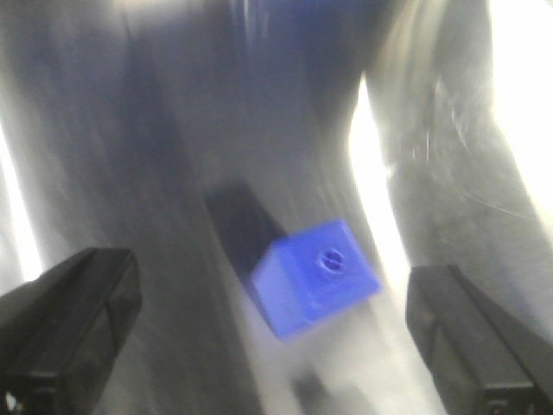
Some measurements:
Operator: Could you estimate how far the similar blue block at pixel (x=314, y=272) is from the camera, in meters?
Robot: Approximately 0.213 meters
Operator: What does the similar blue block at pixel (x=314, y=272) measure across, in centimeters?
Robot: Approximately 4.4 centimeters
